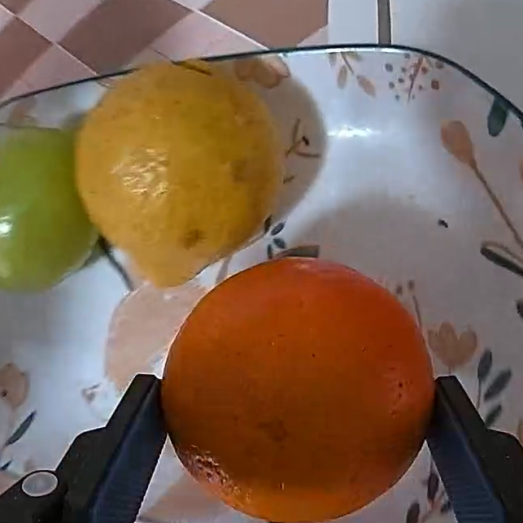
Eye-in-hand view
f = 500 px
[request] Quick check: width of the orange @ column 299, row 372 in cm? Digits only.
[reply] 5.8
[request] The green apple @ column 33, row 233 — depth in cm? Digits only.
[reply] 14.6
